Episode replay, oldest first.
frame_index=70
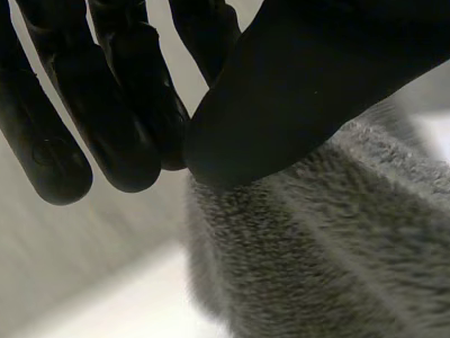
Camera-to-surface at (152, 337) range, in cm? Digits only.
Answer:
50.6
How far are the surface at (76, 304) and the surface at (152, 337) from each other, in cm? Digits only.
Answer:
22.0
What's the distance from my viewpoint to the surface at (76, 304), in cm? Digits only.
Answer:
66.7
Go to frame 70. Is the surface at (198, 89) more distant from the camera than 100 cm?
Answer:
No
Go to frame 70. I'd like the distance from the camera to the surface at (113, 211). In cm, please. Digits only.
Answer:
70.7
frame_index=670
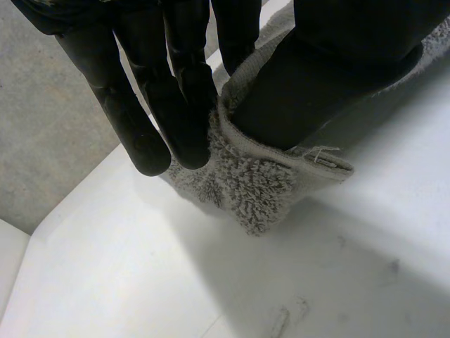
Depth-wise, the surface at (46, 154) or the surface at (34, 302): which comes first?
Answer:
surface at (34, 302)
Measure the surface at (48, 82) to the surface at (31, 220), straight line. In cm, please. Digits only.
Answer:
28.7
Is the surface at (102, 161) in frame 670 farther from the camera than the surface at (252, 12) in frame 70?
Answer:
No
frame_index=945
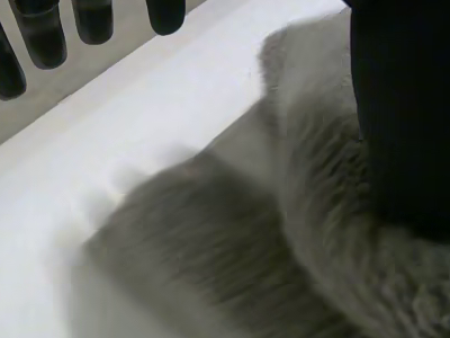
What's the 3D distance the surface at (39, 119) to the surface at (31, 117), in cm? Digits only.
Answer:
2.0
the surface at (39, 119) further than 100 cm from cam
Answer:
No
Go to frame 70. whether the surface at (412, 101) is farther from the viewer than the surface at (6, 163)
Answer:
Yes
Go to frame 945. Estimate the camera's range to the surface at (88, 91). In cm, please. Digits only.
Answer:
54.0
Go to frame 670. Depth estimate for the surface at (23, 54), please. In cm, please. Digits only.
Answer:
50.3
